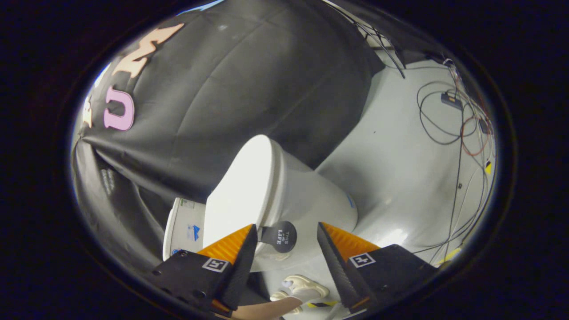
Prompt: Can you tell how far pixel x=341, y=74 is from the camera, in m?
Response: 0.340 m

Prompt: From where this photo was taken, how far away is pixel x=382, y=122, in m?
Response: 0.342 m

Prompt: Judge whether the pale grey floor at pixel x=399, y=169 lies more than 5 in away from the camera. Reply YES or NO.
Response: YES

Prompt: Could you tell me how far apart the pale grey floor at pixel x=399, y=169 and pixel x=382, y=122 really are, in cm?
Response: 17.6 cm

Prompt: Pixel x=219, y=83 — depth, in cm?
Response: 31.8 cm

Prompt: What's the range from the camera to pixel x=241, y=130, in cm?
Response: 43.6 cm

